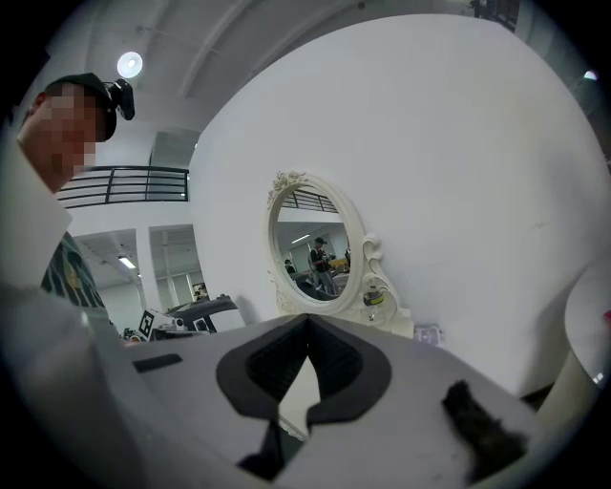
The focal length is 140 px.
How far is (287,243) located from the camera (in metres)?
0.78

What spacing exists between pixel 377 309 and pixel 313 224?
0.44 m

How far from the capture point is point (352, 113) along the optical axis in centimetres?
47.2

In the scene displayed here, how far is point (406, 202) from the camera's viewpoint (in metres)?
0.43

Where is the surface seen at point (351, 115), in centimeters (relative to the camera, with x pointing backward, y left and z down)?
(-47.6, -18.3, -54.6)

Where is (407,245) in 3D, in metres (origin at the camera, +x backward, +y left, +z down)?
(-0.442, -0.341, 0.006)

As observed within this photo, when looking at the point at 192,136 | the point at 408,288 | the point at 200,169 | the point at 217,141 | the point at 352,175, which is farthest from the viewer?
the point at 192,136

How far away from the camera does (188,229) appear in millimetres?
2331

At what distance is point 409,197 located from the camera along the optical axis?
0.42 m

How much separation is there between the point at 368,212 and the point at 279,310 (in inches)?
28.32

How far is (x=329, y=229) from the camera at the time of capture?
23.93 inches

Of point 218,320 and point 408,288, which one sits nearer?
point 408,288

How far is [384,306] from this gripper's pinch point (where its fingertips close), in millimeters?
391

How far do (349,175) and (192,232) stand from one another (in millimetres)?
3265

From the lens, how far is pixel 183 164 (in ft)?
7.58

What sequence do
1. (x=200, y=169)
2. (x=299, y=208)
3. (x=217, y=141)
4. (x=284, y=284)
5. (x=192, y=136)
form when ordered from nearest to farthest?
(x=299, y=208), (x=284, y=284), (x=217, y=141), (x=200, y=169), (x=192, y=136)

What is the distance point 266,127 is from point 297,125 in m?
0.29

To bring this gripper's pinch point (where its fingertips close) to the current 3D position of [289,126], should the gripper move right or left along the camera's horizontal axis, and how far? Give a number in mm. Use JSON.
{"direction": "left", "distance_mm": 96}

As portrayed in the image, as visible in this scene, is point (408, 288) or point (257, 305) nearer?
point (408, 288)

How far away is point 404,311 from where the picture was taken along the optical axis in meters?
0.43

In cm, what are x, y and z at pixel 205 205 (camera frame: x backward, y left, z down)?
(-159.7, 131.8, -49.3)

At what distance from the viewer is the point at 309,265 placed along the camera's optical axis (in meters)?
0.70

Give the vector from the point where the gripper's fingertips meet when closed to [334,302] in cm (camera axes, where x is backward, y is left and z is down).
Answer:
(-48.0, -11.9, 19.5)

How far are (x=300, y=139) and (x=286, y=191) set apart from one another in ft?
0.92

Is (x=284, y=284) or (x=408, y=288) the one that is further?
(x=284, y=284)

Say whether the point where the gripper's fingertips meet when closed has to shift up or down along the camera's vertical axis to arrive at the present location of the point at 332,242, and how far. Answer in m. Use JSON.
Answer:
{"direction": "up", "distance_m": 0.062}

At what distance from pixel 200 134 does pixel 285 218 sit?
13.871 feet
